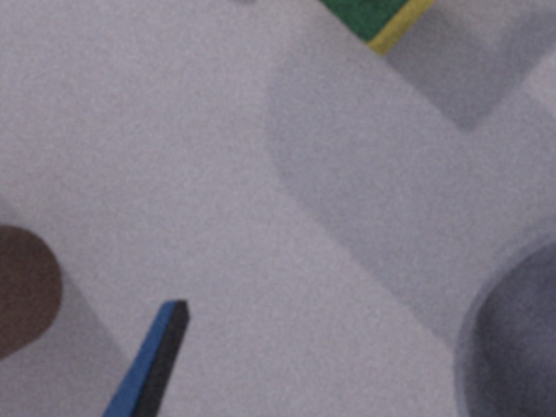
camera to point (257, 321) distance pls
about 32.4 cm
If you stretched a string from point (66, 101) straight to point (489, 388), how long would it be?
about 22.4 cm
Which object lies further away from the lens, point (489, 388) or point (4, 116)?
point (4, 116)
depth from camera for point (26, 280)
about 32.4 cm
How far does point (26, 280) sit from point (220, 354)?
about 8.6 cm
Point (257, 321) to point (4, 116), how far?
about 15.3 cm
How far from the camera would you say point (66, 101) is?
about 35.1 cm
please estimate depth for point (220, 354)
about 33.0 cm
